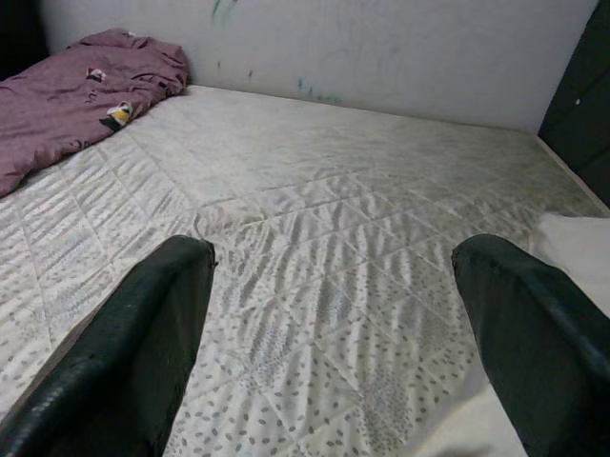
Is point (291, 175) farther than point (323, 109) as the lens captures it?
No

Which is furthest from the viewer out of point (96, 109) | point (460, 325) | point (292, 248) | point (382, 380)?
point (96, 109)

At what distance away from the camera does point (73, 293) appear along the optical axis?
0.547 metres

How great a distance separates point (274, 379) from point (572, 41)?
1278 mm

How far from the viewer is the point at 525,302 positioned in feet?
0.239

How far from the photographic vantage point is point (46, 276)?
57.0cm

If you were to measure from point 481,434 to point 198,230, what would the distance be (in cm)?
52.9

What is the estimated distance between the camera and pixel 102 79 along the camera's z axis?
1169mm

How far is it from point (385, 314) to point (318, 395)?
0.169 meters

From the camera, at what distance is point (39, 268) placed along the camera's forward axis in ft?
1.913

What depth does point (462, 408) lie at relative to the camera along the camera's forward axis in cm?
35.3

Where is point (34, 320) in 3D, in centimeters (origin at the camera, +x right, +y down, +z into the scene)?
(-35.5, 12.4, 50.3)

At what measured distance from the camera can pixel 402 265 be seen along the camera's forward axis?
670 millimetres

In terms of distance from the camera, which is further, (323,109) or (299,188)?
(323,109)

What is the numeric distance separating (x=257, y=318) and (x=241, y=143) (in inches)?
23.52

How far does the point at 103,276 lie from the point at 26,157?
410 millimetres

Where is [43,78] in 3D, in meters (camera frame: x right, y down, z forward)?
(-0.769, -0.431, 1.126)

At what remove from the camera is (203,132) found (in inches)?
41.37

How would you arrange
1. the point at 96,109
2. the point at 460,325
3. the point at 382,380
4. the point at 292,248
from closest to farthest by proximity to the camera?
the point at 382,380, the point at 460,325, the point at 292,248, the point at 96,109

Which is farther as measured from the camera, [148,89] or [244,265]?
[148,89]

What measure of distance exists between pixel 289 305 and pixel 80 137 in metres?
0.702

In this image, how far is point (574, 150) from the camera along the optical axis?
1.067m

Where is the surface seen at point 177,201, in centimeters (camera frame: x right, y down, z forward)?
(-25.4, -4.8, 76.5)
